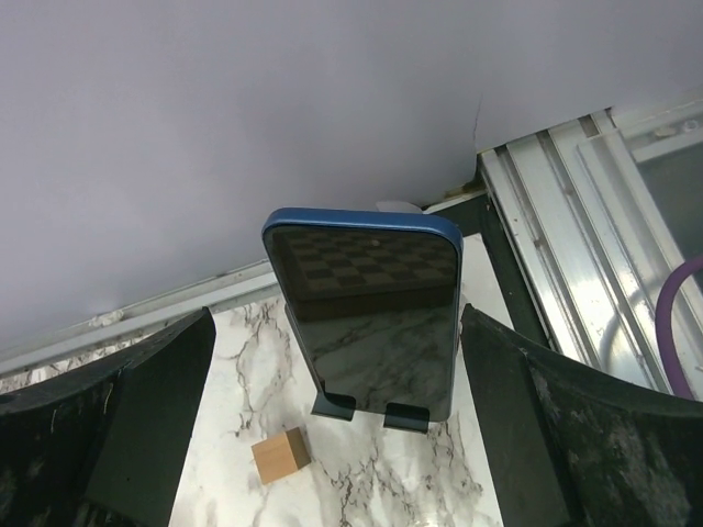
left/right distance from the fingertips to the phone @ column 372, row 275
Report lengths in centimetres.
For the phone @ column 372, row 275: 1.3cm to the right.
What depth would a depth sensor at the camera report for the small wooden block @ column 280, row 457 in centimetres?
The camera is 26.4cm from the small wooden block @ column 280, row 457.
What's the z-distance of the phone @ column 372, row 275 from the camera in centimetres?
It's about 15.4cm away.
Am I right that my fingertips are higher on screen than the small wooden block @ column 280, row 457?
Yes.
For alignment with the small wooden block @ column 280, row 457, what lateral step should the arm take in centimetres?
3.9cm to the left to line up with the small wooden block @ column 280, row 457.
